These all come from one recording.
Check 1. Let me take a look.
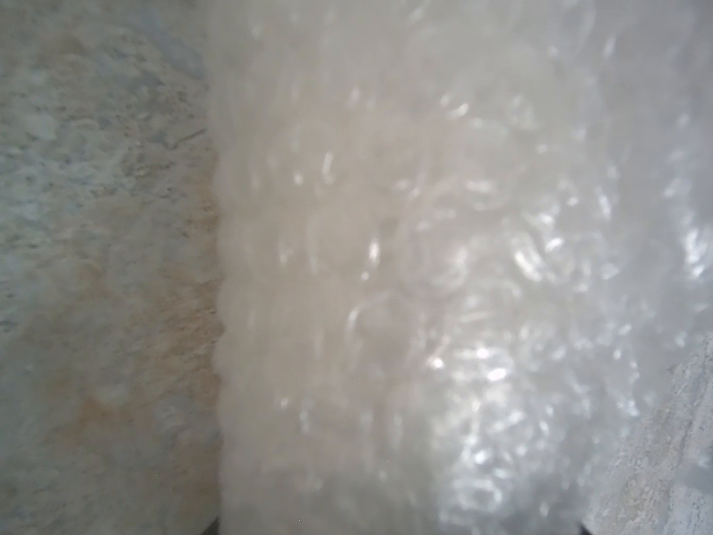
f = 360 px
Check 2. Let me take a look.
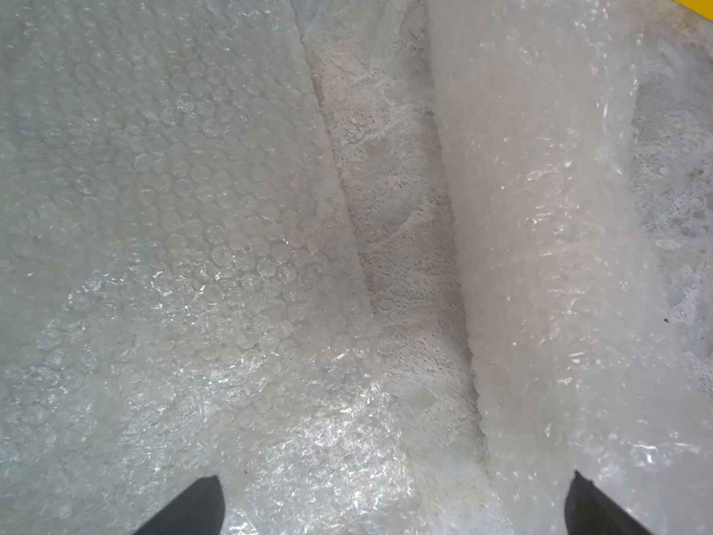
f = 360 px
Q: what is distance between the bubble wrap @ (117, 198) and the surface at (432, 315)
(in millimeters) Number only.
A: 167
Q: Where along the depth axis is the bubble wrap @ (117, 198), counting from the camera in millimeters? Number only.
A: 194
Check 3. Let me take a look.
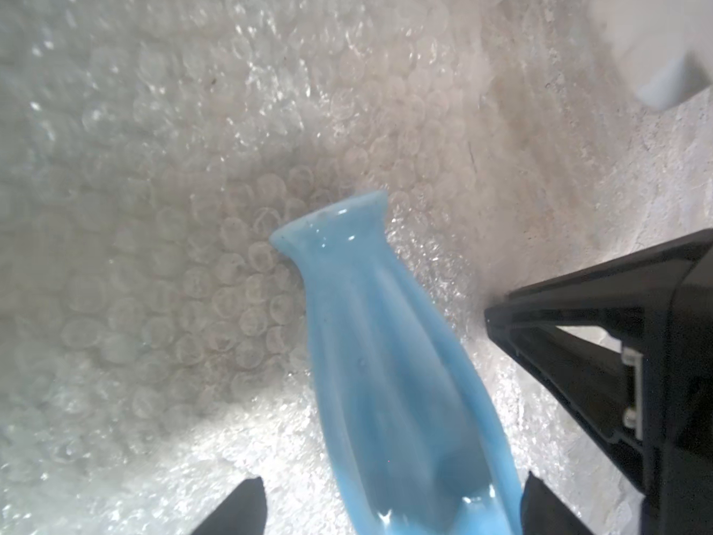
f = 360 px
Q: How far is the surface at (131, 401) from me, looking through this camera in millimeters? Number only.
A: 118
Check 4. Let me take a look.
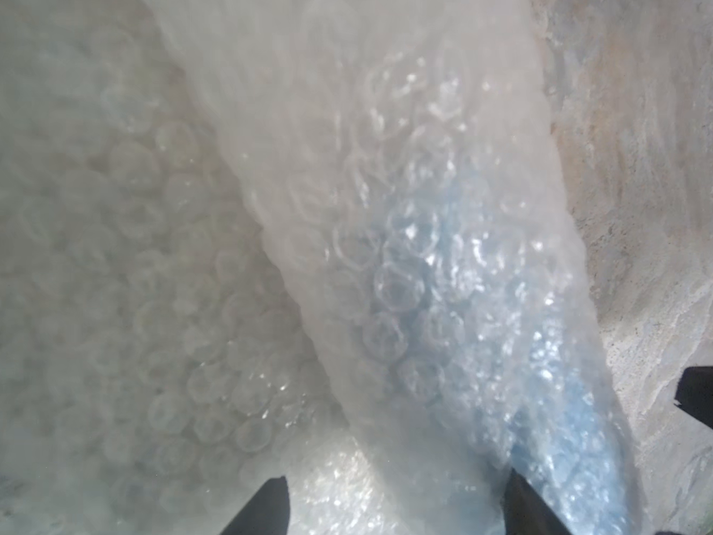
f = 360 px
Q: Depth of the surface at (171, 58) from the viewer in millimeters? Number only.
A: 90
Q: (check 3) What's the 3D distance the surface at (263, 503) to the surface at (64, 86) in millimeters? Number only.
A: 115
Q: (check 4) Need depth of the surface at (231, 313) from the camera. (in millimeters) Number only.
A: 100
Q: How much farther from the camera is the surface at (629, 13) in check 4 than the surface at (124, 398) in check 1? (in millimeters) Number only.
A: 60
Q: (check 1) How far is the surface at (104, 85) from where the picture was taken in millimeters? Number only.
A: 79
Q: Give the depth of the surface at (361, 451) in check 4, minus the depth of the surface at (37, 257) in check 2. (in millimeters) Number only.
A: -75
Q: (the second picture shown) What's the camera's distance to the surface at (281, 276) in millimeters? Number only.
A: 191
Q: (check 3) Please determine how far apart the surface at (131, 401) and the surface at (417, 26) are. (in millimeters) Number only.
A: 151
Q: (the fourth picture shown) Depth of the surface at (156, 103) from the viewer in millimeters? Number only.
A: 90
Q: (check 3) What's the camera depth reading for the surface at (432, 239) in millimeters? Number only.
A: 141
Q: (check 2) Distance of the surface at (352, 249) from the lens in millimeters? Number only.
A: 193
